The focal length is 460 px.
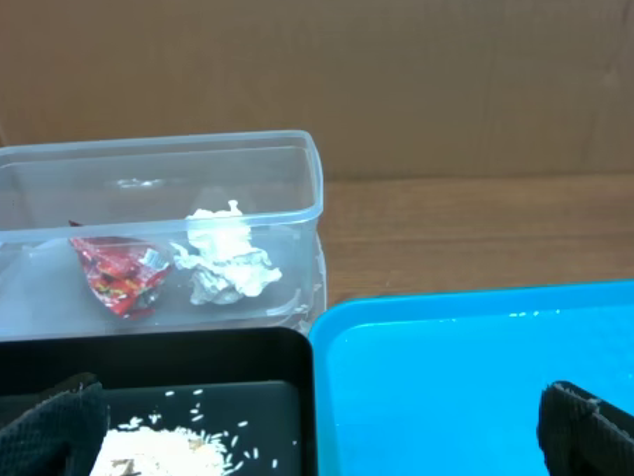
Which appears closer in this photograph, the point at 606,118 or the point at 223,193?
the point at 223,193

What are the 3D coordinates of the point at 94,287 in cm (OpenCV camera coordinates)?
(-16.3, 3.7, 33.4)

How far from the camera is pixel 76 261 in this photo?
316mm

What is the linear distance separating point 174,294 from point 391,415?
0.585 feet

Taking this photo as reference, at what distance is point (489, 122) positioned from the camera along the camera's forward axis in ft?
1.899

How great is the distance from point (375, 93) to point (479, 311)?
31.5 centimetres

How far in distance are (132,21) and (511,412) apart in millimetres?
549

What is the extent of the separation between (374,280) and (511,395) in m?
0.156

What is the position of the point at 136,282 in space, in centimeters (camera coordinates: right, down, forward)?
(-13.2, 3.2, 33.4)

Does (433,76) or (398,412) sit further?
(433,76)

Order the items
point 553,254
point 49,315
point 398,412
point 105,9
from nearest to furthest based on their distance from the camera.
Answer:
point 398,412 → point 49,315 → point 553,254 → point 105,9

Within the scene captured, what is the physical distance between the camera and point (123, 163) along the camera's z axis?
0.458 meters

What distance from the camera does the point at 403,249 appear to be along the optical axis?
460 millimetres

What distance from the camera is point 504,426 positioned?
277 millimetres

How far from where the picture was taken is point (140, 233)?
301mm

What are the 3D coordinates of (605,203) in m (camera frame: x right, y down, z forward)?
(0.344, -0.041, 0.532)

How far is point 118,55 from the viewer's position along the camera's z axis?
54.4 cm

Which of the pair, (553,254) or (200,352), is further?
(553,254)

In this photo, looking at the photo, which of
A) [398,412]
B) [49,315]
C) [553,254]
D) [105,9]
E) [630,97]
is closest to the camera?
[398,412]

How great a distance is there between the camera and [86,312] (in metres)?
0.352

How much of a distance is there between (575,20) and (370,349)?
0.458 m

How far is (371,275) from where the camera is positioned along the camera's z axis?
425 mm

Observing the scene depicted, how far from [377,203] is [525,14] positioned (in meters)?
0.274
